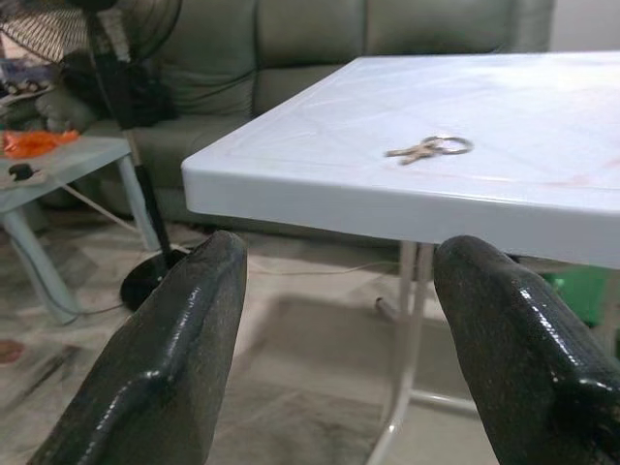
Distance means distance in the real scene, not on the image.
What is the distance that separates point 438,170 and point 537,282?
0.239 meters

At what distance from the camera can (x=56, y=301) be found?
1.114 metres

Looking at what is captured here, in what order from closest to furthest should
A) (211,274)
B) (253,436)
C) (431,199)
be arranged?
(211,274), (431,199), (253,436)

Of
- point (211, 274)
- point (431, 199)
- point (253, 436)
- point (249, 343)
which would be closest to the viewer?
point (211, 274)

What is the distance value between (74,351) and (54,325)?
15.9 centimetres

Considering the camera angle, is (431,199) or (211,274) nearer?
(211,274)

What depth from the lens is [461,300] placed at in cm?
8.6

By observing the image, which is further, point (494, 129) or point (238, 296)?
point (494, 129)

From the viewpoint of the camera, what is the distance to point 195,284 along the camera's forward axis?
2.77 inches

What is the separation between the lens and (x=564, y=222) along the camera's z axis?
0.231m

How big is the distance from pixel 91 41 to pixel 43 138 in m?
0.510

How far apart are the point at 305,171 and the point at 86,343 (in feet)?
3.526

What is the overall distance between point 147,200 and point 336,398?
75.6cm

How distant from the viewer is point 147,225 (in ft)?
4.664

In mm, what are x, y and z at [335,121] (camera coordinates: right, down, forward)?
(28, -121, 450)

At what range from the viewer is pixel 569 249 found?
0.232 metres

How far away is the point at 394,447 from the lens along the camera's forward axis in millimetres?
781

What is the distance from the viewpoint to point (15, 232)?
1.003 metres

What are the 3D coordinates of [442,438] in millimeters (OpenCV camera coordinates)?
(263, 423, 785)

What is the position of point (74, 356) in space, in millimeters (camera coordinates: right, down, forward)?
(-639, 346, 1055)

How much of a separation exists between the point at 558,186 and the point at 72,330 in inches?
50.32

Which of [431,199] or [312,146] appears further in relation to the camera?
[312,146]

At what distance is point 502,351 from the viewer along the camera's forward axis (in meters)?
0.068
